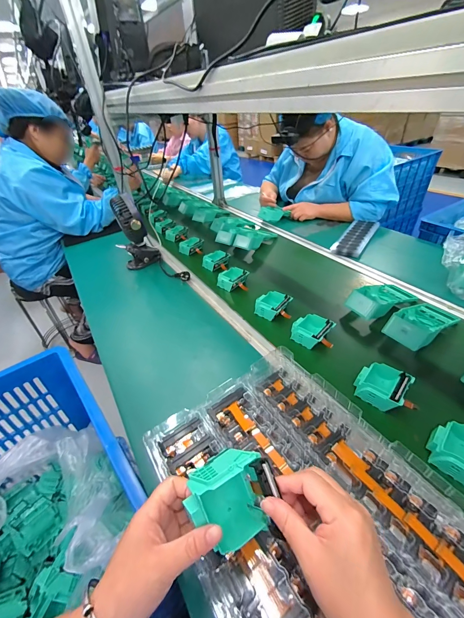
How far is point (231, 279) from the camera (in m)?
0.821
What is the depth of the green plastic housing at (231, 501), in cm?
27.5
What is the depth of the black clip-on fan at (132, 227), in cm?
93.1
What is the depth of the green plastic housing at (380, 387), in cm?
50.8
